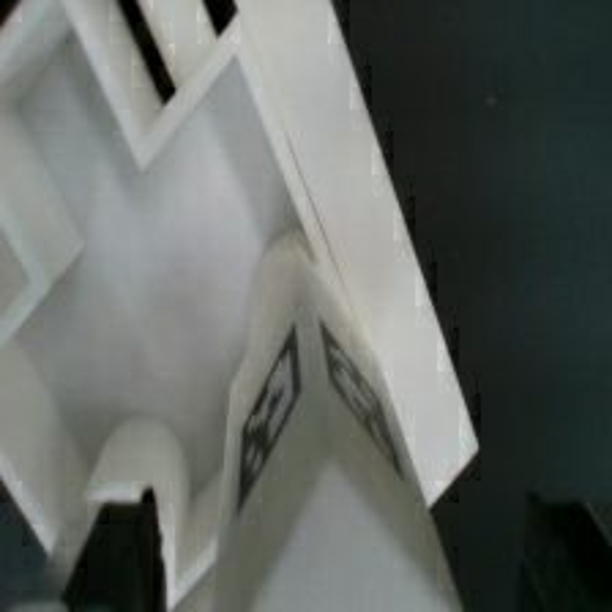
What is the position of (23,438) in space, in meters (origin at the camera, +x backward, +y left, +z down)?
(-0.138, 0.092, 0.025)

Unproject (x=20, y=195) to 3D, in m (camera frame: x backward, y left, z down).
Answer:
(-0.123, 0.082, -0.017)

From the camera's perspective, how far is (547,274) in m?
0.164

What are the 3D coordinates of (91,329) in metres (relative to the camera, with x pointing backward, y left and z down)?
(-0.151, 0.076, 0.005)

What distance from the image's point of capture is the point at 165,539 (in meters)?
0.140

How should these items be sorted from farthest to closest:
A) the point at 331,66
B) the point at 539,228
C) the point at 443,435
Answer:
the point at 539,228
the point at 443,435
the point at 331,66

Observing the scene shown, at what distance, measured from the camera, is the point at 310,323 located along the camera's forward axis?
95 mm

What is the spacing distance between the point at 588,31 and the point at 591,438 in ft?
0.302

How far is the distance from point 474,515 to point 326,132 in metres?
0.117

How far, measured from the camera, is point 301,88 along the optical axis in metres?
0.115

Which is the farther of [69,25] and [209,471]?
[209,471]

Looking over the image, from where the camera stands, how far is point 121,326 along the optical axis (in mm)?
151

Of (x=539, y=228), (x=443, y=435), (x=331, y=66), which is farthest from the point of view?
(x=539, y=228)

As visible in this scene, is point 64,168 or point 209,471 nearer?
point 64,168

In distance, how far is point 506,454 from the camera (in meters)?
0.177

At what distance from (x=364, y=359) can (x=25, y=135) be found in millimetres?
112

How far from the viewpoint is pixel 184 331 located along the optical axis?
0.154 metres

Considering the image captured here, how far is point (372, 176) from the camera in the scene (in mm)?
121

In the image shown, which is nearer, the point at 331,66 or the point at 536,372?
the point at 331,66

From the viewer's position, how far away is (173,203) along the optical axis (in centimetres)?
14.5

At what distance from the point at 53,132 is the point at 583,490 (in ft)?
0.711

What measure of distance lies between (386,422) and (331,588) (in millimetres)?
39

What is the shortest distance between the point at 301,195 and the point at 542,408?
117mm
